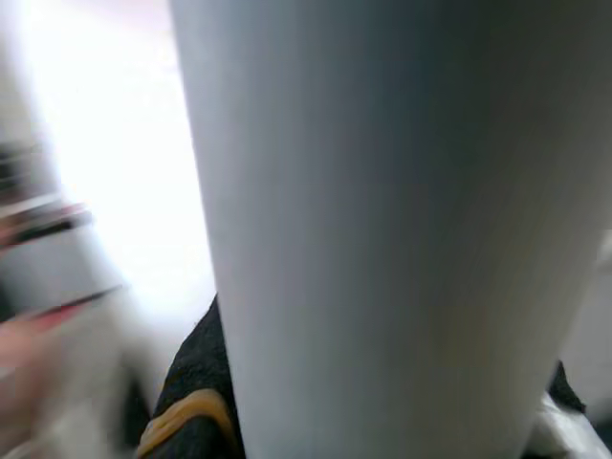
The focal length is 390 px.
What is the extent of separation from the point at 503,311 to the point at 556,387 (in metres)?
0.026

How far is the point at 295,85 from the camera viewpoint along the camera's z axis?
44mm

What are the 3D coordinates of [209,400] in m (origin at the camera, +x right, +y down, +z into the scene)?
(-0.016, 0.028, 0.062)

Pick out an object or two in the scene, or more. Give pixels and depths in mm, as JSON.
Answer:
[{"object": "white tube", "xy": [402, 230], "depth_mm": 48}]

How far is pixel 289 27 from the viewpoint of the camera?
1.68 inches

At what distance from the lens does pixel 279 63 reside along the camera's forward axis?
0.044m

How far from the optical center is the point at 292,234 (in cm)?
5.1

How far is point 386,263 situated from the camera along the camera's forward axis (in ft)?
0.165

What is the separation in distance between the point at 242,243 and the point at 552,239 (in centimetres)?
4.2

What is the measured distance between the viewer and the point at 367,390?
0.059 meters

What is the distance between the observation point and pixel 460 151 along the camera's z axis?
0.044 m

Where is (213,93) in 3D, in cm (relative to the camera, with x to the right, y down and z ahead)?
(-1.2, -1.7, 5.1)

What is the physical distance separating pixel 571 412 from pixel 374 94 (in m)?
0.063

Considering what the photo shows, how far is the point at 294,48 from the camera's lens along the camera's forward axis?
0.043 metres

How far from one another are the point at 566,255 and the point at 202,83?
0.180 ft
